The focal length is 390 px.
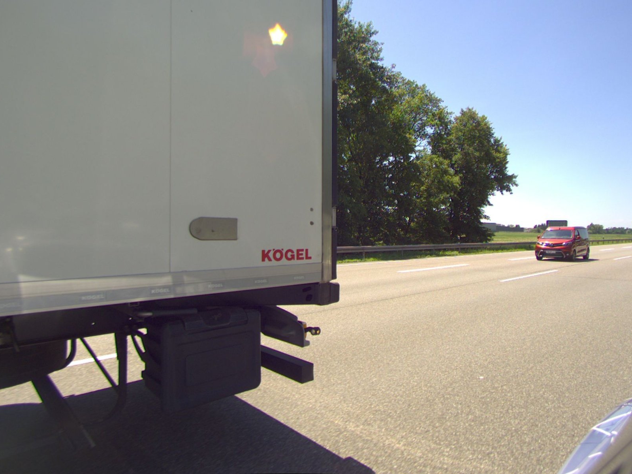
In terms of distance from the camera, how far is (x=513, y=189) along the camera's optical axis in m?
46.4

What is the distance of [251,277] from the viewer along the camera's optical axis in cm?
1263

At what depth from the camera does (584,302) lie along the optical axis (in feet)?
28.6

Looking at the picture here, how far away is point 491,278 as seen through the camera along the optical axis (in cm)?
1301

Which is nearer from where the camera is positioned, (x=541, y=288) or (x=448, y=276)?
(x=541, y=288)

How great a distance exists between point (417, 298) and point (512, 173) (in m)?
44.5

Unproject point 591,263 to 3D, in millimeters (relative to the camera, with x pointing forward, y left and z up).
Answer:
(19548, -13060, -1217)

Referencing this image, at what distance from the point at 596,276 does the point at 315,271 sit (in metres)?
9.54

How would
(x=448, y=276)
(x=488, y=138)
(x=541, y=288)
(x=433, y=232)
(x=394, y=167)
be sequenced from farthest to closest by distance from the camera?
(x=488, y=138)
(x=433, y=232)
(x=394, y=167)
(x=448, y=276)
(x=541, y=288)

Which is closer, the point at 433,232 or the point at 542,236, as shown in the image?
the point at 542,236

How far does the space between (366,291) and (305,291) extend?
1.55 metres

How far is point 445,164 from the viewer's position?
126 ft

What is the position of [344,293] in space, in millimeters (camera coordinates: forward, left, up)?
(9599, -686, -1323)

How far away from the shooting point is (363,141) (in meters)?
3.15

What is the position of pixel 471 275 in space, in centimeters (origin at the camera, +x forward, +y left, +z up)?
(1401, -535, -128)

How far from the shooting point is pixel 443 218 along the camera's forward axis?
137 ft

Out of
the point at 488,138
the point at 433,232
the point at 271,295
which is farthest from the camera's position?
the point at 488,138

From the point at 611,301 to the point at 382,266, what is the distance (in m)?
8.83

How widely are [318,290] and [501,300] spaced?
162 inches

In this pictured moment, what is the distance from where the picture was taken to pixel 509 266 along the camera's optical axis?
1748 cm

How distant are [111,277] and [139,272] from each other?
0.41 feet

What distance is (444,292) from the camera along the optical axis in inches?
392

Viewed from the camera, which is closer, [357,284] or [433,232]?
[357,284]
